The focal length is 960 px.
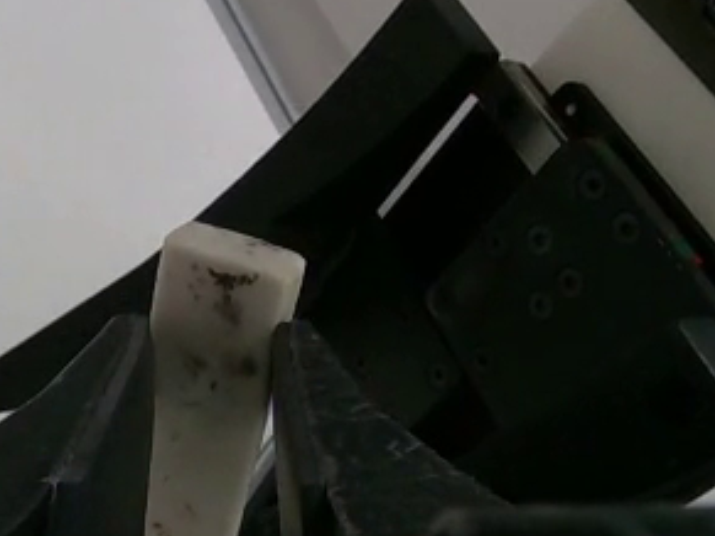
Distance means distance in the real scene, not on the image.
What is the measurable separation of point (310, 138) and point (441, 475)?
0.377 feet

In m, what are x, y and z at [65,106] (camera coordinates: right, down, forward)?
(-0.160, -0.088, 0.511)

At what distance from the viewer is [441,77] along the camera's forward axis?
181 mm

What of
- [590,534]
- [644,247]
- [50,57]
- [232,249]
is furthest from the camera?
[50,57]

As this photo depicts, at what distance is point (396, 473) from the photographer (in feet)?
0.283

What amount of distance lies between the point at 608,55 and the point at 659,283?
0.046 m

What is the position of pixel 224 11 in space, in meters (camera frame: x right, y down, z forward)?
(-0.096, -0.185, 0.682)

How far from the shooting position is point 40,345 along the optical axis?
187 millimetres

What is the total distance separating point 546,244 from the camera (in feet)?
0.584

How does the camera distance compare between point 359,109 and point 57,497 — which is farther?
point 359,109

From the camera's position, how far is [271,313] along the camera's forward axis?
14.3cm

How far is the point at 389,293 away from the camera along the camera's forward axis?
0.206 metres

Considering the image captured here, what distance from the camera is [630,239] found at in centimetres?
16.9

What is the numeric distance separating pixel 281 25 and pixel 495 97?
56.4 centimetres

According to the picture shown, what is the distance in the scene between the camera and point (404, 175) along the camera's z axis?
0.198 meters

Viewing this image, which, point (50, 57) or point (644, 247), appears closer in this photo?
point (644, 247)

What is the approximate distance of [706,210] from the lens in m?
0.175

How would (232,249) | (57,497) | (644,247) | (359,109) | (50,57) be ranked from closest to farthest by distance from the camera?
1. (57,497)
2. (232,249)
3. (644,247)
4. (359,109)
5. (50,57)

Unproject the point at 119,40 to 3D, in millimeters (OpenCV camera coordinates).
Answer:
(-144, -137, 564)

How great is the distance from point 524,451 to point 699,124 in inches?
2.55

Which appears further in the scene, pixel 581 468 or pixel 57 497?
pixel 581 468

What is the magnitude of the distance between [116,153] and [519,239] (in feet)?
1.301

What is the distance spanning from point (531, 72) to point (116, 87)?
0.402m
